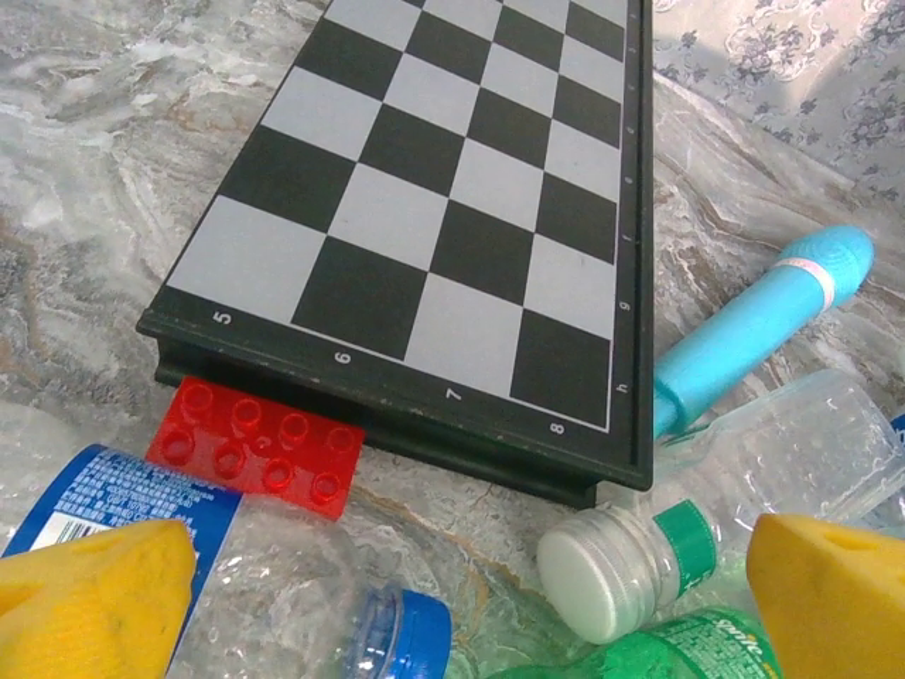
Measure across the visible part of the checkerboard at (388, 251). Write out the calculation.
Actual size ≈ 19.2 cm
Edges: (183, 251), (648, 251)
Size in pixels = 648 − 183 = 465 px
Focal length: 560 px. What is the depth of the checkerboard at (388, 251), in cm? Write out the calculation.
Distance from the camera = focal length × actual size / size in pixels = 560 × 19.2 / 465 = 23.1 cm
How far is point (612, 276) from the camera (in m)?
0.243
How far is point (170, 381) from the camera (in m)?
0.197
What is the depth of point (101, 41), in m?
0.257
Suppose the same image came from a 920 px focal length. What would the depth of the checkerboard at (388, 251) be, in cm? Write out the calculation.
Distance from the camera = focal length × actual size / size in pixels = 920 × 19.2 / 465 = 38.0 cm
